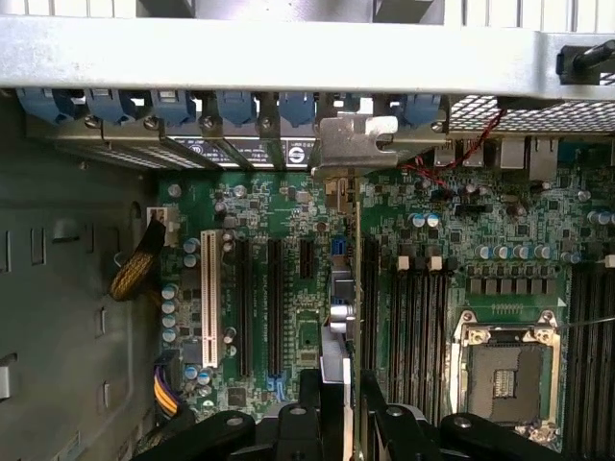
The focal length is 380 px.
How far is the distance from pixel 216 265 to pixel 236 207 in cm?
3.9

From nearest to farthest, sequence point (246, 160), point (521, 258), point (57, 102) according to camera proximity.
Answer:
point (57, 102) < point (246, 160) < point (521, 258)

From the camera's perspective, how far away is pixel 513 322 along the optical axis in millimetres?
254

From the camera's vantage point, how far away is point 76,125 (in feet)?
0.43

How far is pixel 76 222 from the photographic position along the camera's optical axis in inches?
6.49

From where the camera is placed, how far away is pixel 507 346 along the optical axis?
252 mm

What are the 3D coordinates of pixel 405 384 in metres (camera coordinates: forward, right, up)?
(0.253, 0.066, -0.100)

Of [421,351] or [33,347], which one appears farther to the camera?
[421,351]

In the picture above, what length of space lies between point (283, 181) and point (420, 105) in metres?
0.13

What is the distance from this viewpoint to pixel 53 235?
0.487 ft

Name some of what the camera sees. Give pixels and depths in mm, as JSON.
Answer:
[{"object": "gpu", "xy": [345, 331], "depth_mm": 136}, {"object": "CPU socket", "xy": [504, 370], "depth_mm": 256}]

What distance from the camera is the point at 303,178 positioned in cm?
24.5

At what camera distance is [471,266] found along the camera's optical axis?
0.25 m

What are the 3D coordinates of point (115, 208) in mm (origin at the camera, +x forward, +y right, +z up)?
(201, -102, 14)

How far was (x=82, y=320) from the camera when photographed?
0.17 meters

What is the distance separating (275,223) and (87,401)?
5.43 inches

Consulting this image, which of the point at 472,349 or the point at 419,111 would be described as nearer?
the point at 419,111

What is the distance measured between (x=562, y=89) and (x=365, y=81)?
2.03 inches
